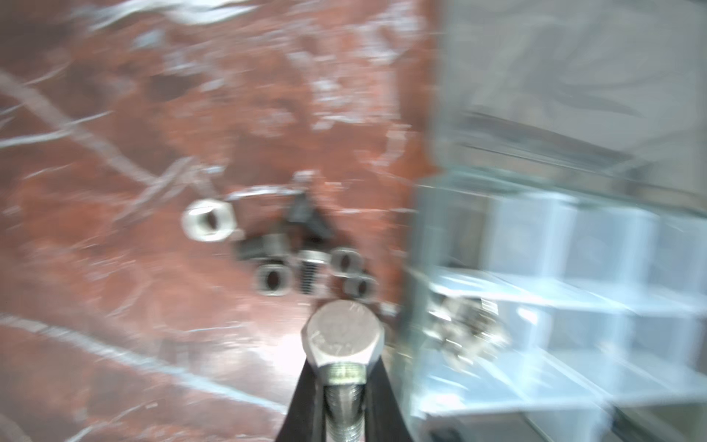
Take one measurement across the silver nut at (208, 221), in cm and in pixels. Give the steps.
True size ≈ 2.5 cm
Opposite edges: (207, 199), (210, 241)
Apparent size = √((210 − 207)² + (241 − 199)²) = 42 px
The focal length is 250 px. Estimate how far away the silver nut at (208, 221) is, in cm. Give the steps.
Depth = focal length × true size / apparent size = 250 × 2.5 / 42 = 14.9 cm
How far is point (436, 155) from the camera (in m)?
0.19
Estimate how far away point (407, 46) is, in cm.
17.7
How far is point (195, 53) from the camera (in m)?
0.15
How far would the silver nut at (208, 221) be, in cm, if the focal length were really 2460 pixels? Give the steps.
Depth = focal length × true size / apparent size = 2460 × 2.5 / 42 = 146.4 cm
